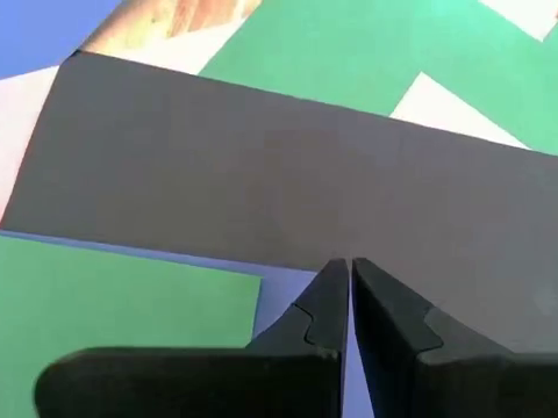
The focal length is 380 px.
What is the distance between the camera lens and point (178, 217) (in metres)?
0.136

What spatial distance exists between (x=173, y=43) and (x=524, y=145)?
15.8 centimetres

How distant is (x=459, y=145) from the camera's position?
0.158 m

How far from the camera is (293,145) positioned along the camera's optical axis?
0.150m

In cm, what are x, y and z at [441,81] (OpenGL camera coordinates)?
(7.4, 5.8, -16.6)

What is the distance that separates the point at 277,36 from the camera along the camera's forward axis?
0.163m

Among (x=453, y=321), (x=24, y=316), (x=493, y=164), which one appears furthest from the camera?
(x=493, y=164)

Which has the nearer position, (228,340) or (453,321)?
(453,321)

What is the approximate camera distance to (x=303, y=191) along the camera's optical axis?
0.476 feet

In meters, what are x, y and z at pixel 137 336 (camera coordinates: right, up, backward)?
(-0.045, -0.041, -0.124)

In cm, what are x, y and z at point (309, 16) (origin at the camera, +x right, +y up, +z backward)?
(1.4, 8.6, -16.8)

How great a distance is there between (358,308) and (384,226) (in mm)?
63

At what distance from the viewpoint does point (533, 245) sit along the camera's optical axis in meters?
0.149

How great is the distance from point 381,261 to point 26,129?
0.137 meters

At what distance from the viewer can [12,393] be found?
11.5 cm

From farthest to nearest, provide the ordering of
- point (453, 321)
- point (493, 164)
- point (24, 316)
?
point (493, 164)
point (24, 316)
point (453, 321)

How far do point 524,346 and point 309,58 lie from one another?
145 mm

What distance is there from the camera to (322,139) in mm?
152

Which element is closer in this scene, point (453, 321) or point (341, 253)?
point (453, 321)

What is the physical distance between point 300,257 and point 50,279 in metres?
0.082

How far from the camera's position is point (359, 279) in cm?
8.8

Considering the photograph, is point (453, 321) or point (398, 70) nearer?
point (453, 321)
